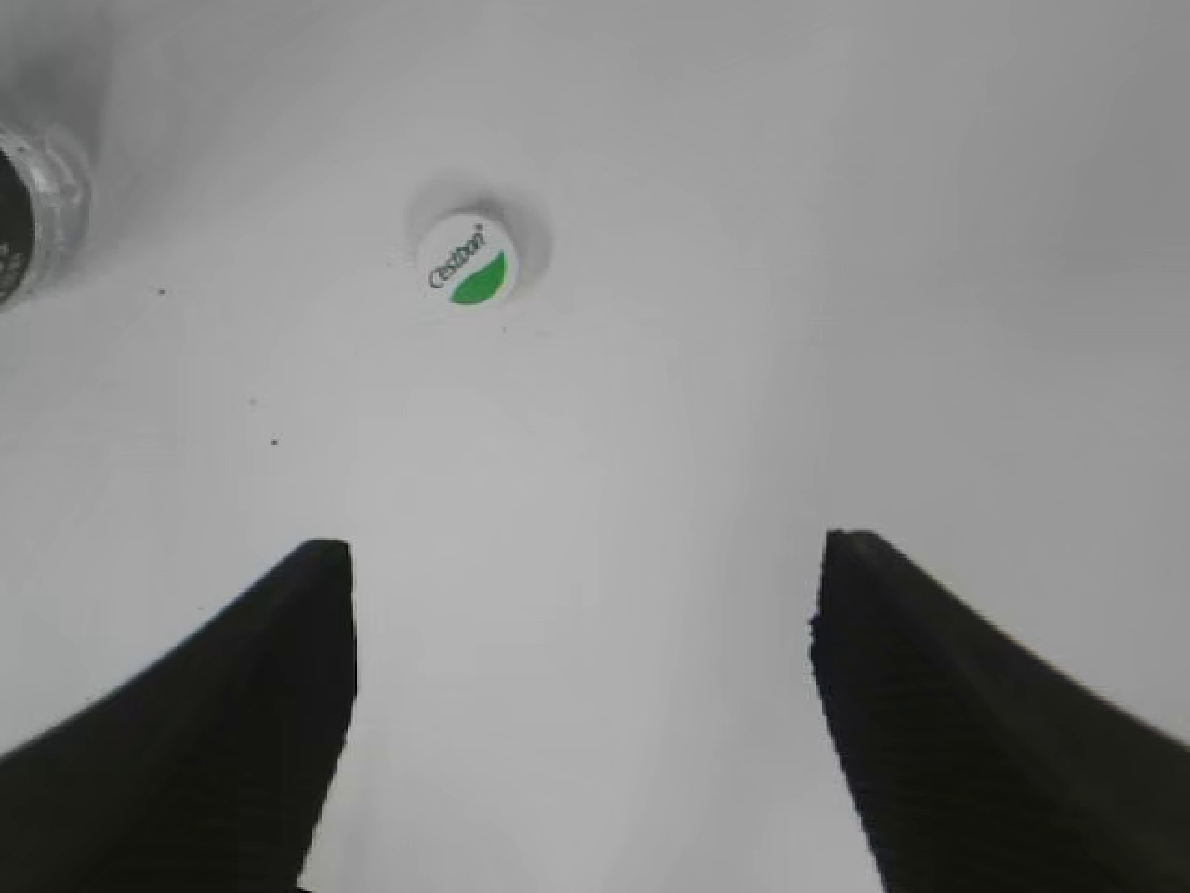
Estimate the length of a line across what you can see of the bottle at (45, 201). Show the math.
True size: about 4.4 cm
Edge pixels: (45, 125), (45, 283)
Size in pixels = 283 - 125 = 158 px
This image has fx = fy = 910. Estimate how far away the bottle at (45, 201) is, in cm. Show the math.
Depth = focal length * true size / size in pixels = 910 * 4.4 / 158 = 25.3 cm
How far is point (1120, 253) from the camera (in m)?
0.276
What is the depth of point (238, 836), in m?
0.085
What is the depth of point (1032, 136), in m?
0.267
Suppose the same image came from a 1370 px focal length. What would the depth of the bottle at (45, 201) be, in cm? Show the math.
Depth = focal length * true size / size in pixels = 1370 * 4.4 / 158 = 38.2 cm
